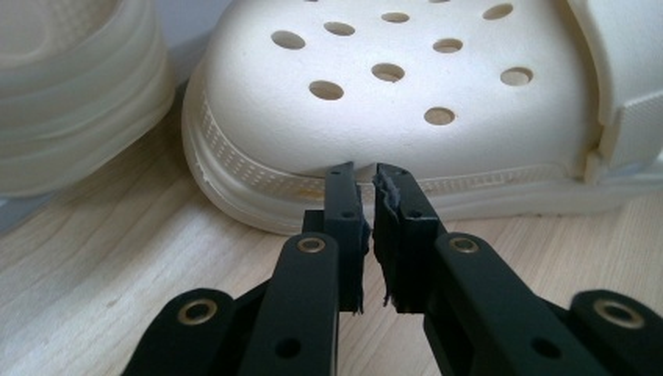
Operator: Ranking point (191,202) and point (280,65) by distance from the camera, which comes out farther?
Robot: Point (191,202).
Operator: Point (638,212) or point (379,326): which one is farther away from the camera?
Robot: Point (638,212) is more distant.
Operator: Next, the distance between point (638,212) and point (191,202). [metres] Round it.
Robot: Estimated: 0.27 meters.
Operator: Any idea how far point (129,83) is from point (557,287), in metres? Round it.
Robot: My estimate is 0.21 meters.
